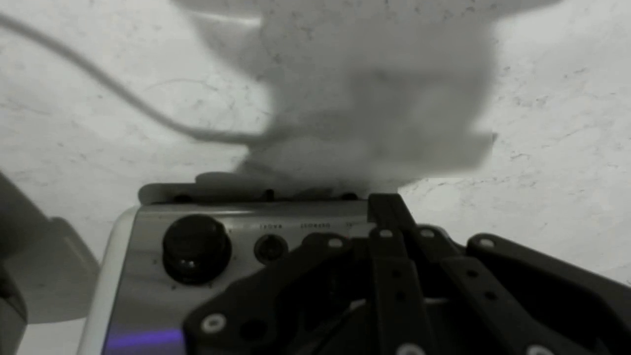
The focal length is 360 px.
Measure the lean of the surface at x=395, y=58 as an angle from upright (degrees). approximately 90°
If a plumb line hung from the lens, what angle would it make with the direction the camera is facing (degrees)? approximately 53°
